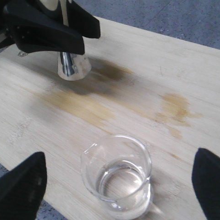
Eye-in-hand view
Operator: Judging by depth only, is the point at (8, 153) nearer to the viewer than the point at (8, 60)? Return a boolean.
Robot: True
Operator: Judging by depth only, is the point at (211, 51) nearer to the viewer than the point at (167, 164)? Return a boolean.
Robot: False
Operator: Judging by depth only, is the point at (103, 157) nearer to the viewer than the point at (127, 103)? Return a boolean.
Robot: True
Operator: Would you say the point at (165, 82) lies more than 200 millimeters from where the camera is? Return a boolean.
Robot: True
Operator: Give me the direct distance from the point at (103, 157) to the point at (165, 82).
Robot: About 124 millimeters.
